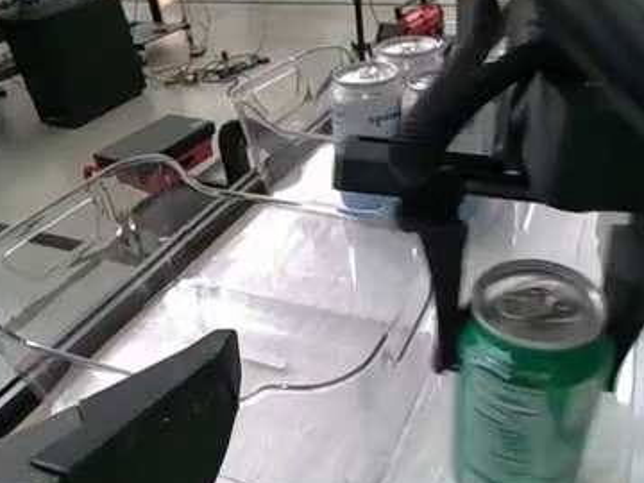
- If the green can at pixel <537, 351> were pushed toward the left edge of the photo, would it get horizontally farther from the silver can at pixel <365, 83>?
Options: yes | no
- no
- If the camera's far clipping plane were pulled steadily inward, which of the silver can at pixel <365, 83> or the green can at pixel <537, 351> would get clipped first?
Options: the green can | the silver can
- the silver can
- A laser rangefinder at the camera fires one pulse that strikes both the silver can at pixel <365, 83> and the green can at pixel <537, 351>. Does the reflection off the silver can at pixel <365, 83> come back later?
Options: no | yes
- yes
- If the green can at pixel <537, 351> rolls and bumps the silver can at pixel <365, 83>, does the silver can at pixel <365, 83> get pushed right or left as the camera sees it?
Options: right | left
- left
